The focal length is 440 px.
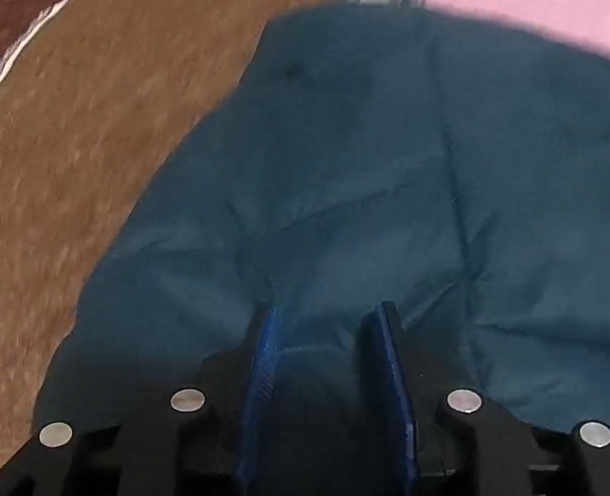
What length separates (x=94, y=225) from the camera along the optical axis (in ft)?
0.734

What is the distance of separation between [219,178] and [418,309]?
0.082 metres

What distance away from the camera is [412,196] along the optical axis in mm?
152

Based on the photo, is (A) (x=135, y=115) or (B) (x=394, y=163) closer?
(B) (x=394, y=163)

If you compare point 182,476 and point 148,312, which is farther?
point 148,312

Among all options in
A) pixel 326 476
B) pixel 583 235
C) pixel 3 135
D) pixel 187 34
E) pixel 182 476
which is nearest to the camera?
pixel 182 476

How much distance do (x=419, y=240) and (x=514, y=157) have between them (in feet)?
0.207

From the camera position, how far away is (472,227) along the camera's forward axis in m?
0.147

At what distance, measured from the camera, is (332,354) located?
0.123 meters

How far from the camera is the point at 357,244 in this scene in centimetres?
14.0

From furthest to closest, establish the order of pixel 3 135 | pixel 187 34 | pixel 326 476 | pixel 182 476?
pixel 187 34, pixel 3 135, pixel 326 476, pixel 182 476

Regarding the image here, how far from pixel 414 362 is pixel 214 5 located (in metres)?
0.344

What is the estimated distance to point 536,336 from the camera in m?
0.124

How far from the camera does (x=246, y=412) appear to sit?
7.8 centimetres

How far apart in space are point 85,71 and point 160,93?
0.253 feet

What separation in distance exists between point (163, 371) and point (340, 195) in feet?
0.272

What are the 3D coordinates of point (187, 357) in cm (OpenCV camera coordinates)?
(-3.1, 3.0, 11.3)

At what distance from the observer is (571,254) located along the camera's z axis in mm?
137

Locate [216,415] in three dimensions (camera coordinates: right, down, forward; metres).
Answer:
(-0.016, 0.031, 0.076)

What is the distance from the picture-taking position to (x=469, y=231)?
14.6 cm

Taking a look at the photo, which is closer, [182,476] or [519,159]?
[182,476]

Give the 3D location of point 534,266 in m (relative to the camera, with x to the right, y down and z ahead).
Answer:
(0.077, 0.007, 0.135)

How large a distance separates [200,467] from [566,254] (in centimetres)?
13.5
